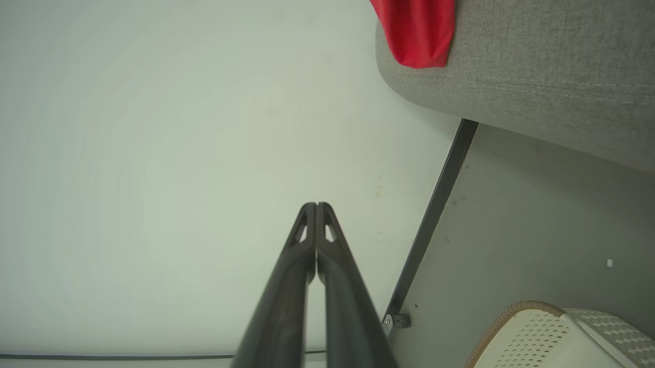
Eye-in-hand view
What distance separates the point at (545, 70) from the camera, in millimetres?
150 mm

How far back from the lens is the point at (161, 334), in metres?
0.771 m

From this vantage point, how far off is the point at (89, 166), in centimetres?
50.5 cm

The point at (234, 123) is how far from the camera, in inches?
20.3 in

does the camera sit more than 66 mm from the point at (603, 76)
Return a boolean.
true

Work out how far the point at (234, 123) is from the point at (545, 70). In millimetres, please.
498 mm

